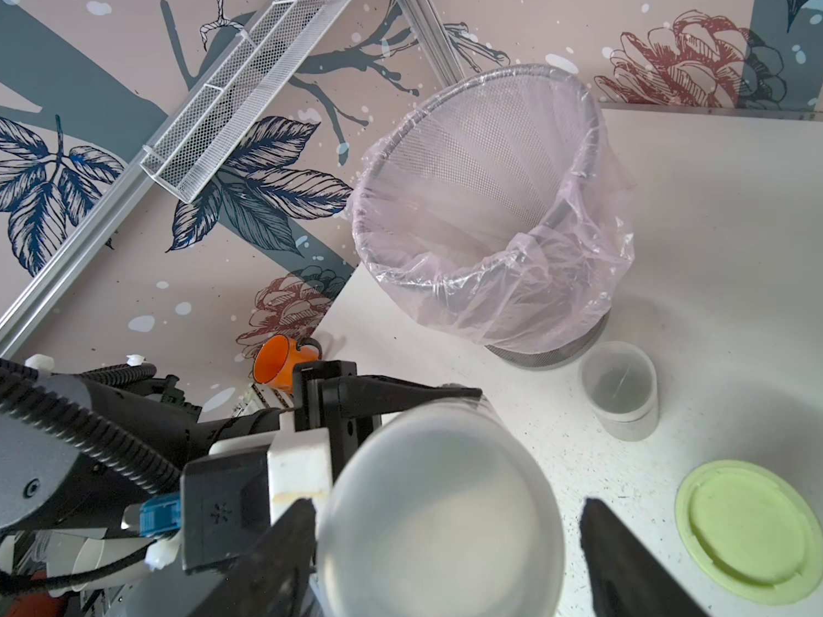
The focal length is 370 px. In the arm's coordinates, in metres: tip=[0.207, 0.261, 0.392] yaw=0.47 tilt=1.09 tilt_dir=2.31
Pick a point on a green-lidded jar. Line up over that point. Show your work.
Green-lidded jar: at (751, 531)
Spot straight below the gripper: (446, 517)
Offset right in the picture ≈ 0.103 m
Offset up in the picture ≈ 0.006 m, after correcting for the viewing angle (in raw pixels, the point is below the landing spot)
Picture right, in the arm's axes = (cos(yaw), sin(yaw)) = (cos(0.47), sin(0.47)) = (0.892, 0.453)
Picture up, in the arm's axes = (-sin(yaw), cos(yaw)) = (-0.453, 0.892)
Move = offset right · picture right + offset up · picture up = 0.103 · (0.892, 0.453) + 0.006 · (-0.453, 0.892) = (0.089, 0.052) m
Target = tip + move = (0.207, 0.261) + (0.089, 0.052) = (0.296, 0.313) m
Distance to move = √(0.089² + 0.052²) = 0.103 m
Lined up to begin with (within 0.02 m)? 0.103 ≥ 0.02, so no
